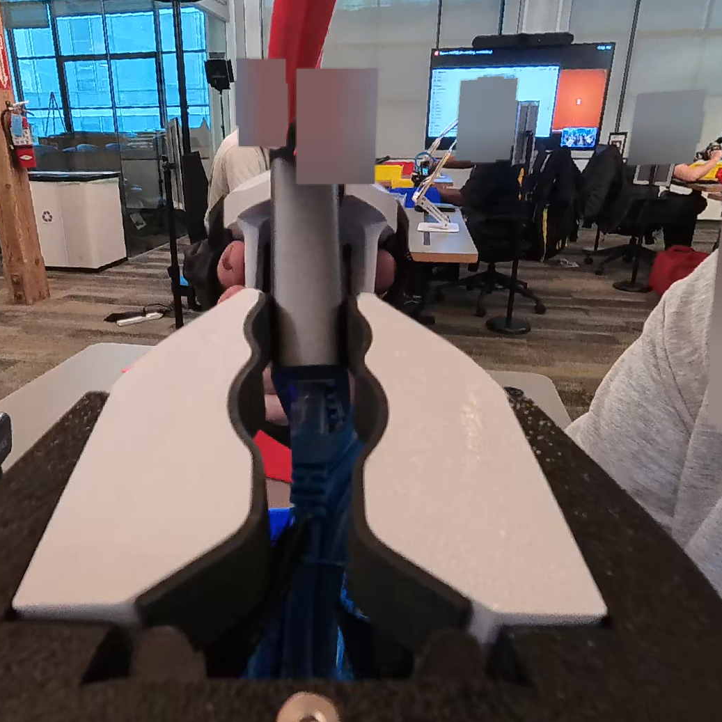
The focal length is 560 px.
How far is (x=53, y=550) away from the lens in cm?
6.6

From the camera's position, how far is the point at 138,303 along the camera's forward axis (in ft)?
11.89

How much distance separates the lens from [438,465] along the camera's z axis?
0.08 metres

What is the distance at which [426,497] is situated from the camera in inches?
3.09

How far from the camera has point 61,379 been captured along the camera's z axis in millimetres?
802

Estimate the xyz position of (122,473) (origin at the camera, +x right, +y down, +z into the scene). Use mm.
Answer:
(-34, 16, 77)

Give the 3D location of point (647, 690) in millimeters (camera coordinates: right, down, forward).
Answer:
(28, 33, 61)

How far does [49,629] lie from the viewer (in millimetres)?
59

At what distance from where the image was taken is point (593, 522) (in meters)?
0.08

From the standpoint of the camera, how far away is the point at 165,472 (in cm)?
7.8

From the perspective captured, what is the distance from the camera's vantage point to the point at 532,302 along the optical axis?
383.1 centimetres
